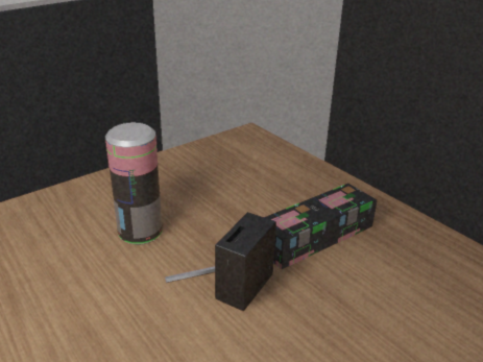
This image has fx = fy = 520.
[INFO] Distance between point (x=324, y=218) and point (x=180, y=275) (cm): 16.9 cm
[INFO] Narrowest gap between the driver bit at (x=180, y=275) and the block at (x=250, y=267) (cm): 0.6 cm
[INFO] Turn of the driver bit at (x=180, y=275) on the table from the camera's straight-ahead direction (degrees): 69 deg
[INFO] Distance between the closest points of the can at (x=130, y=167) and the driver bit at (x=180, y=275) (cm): 6.3 cm
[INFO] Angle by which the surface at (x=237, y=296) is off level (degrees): 90 deg
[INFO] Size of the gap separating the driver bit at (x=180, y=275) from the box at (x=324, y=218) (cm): 4.0 cm
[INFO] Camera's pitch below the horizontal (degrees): 31 deg
